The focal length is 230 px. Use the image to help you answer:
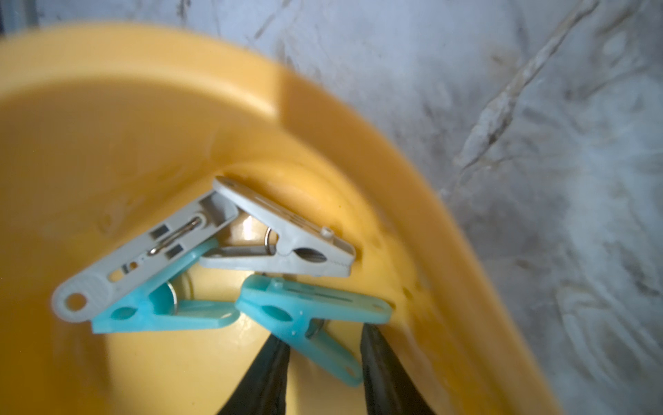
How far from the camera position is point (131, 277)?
7.3 centimetres

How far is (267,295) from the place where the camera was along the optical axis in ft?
0.278

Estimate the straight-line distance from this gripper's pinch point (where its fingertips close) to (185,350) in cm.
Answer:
6.3

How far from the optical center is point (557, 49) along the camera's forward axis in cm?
8.3

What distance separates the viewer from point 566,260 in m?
0.091

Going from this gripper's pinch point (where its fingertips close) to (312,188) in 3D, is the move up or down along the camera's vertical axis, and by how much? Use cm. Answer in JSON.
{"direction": "up", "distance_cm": 5.7}

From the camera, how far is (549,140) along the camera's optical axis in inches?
3.41

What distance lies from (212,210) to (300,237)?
0.032m

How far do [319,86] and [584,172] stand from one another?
4.10 inches

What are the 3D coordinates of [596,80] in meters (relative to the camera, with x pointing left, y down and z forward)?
(-0.097, -0.042, 0.083)

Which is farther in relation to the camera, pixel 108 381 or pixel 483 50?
pixel 108 381

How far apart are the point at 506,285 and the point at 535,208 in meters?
0.030

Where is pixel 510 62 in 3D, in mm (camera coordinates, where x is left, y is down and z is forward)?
(-66, -48, 84)

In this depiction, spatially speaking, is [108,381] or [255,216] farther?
[108,381]

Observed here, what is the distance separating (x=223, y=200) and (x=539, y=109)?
4.69 inches

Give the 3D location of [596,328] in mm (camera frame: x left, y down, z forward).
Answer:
(-109, 46, 94)

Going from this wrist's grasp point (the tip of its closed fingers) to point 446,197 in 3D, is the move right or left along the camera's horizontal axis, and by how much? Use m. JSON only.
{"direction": "right", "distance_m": 0.046}

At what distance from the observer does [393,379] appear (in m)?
0.066

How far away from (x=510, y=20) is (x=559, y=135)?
0.141 ft

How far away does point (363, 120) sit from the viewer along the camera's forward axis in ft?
0.291

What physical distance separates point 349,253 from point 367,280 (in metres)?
0.017

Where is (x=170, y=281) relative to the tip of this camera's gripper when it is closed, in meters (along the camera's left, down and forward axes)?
(0.066, -0.022, 0.002)

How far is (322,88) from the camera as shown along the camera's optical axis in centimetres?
8.8

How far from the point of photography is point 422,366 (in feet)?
0.304
